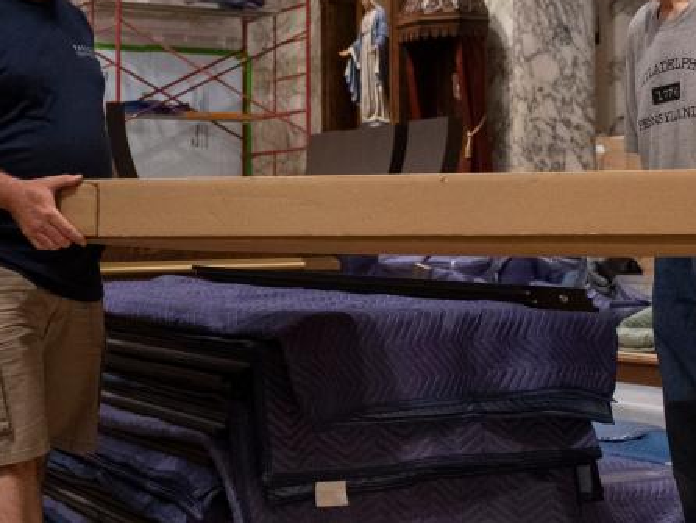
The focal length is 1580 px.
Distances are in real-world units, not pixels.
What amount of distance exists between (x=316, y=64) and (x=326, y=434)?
1111 centimetres

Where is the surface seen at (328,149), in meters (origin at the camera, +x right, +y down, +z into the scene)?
(-0.09, -0.50, 7.10)

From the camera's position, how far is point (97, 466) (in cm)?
325

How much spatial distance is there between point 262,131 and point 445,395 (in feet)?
38.2

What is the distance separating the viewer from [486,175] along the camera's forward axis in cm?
209

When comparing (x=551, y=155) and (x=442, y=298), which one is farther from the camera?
(x=551, y=155)

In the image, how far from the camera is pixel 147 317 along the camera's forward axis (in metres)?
3.18

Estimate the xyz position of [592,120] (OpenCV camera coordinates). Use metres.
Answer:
(1.60, -0.92, 10.30)

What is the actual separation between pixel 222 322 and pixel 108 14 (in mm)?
11228

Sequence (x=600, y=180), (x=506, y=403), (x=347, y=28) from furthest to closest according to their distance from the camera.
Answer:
(x=347, y=28)
(x=506, y=403)
(x=600, y=180)

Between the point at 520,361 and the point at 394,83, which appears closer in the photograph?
the point at 520,361

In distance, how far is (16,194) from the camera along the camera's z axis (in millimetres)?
2517

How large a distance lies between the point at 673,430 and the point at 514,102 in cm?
749

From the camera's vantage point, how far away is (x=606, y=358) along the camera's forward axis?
3088mm

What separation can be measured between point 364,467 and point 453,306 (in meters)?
0.37

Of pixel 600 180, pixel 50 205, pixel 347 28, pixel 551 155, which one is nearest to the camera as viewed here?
pixel 600 180

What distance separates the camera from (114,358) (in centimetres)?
327

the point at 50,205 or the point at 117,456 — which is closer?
the point at 50,205

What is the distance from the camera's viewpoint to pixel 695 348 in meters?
2.85

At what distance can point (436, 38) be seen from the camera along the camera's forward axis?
10615 millimetres

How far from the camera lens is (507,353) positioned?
9.85 ft

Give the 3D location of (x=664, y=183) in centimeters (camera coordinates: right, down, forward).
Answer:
(42, -10, 207)

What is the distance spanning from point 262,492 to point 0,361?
505 millimetres
